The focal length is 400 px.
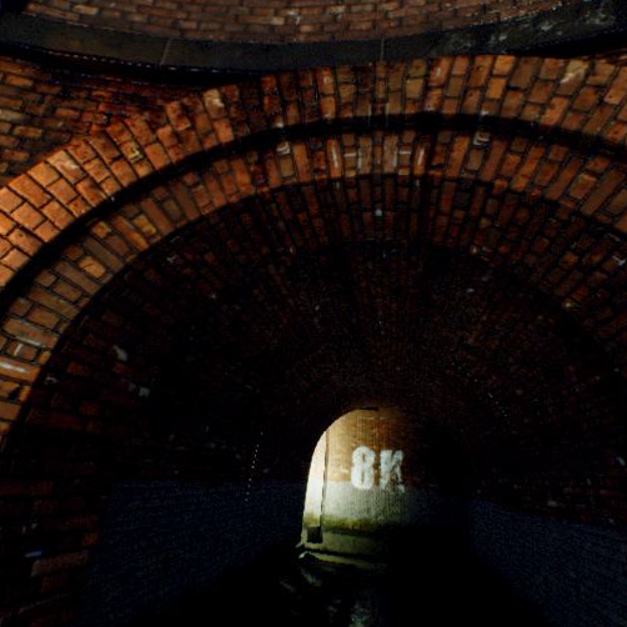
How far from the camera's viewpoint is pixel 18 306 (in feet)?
6.75

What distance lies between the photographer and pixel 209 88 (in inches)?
104

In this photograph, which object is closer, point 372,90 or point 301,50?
point 372,90

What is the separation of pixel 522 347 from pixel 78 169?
469 centimetres

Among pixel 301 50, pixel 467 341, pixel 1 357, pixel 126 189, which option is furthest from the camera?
pixel 467 341

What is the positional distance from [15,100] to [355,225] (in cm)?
225

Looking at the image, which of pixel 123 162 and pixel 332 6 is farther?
pixel 332 6

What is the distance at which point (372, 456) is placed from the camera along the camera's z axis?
15.7 meters

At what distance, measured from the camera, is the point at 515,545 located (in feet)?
22.6

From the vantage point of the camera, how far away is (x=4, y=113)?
2.46 meters

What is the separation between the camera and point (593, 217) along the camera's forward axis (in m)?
1.86

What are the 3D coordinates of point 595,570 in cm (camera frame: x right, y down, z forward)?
(299, 272, 416)

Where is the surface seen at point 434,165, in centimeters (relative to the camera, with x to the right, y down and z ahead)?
(67, -82, 221)

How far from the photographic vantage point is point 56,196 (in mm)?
2144

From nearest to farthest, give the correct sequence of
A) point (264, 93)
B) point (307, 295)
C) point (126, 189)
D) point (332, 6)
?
point (126, 189) < point (264, 93) < point (332, 6) < point (307, 295)

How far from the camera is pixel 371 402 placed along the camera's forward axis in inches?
508

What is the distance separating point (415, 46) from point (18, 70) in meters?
2.50

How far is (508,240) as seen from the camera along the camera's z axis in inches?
94.2

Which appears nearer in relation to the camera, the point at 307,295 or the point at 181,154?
the point at 181,154

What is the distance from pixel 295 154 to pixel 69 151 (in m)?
1.25

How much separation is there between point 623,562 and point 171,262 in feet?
15.5

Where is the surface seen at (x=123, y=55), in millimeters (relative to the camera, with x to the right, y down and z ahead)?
(-1207, -1640, 2574)

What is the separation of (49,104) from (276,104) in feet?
4.73
